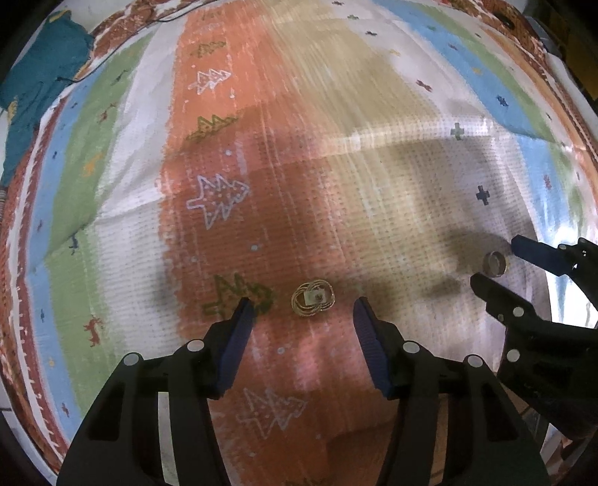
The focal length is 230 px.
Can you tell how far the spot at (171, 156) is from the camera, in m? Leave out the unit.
0.142

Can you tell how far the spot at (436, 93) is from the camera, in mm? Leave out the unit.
150

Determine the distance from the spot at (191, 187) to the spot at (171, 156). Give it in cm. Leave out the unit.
3.7

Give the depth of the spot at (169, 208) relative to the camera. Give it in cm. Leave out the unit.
13.3

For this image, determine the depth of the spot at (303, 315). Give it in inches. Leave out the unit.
4.9

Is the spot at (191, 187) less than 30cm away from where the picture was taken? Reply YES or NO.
YES

